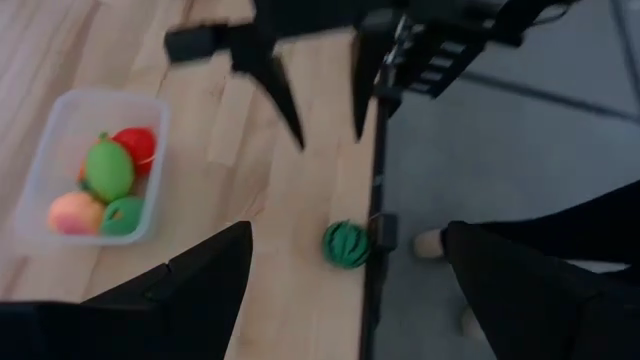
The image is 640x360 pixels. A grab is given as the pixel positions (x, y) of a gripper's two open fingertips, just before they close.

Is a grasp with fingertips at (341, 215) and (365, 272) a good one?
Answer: Yes

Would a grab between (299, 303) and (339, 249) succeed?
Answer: No

